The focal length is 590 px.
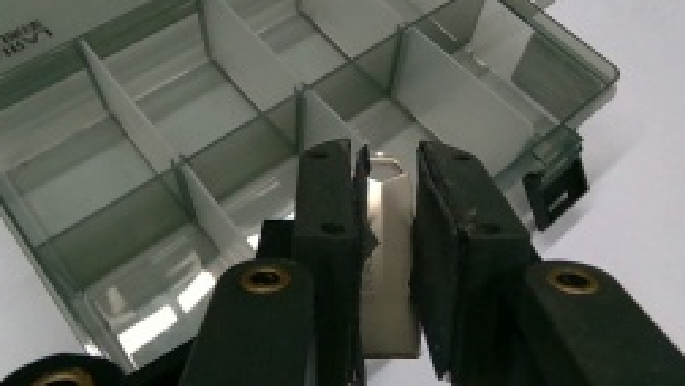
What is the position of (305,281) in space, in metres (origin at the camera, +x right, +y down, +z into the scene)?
(-0.005, 0.011, 0.074)

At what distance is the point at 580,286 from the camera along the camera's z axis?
75 millimetres

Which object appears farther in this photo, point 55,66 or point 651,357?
point 55,66

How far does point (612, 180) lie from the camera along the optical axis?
0.238 meters

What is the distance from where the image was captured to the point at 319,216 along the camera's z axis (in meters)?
0.085

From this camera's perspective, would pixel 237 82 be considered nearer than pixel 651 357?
No

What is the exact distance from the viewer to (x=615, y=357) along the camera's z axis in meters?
0.061

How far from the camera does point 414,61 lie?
0.732 feet

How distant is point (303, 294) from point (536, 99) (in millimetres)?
202

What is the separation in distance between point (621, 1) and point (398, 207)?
0.249 metres

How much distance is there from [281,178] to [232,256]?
0.045m

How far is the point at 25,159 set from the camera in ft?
0.728

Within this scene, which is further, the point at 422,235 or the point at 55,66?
the point at 55,66

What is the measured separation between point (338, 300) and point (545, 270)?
0.028 m

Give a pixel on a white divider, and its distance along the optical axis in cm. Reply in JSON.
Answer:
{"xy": [232, 58], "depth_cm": 23.2}

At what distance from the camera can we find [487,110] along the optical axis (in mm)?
208

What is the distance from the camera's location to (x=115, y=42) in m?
0.217

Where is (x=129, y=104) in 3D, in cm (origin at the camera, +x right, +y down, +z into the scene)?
(-6.9, -2.9, 19.1)
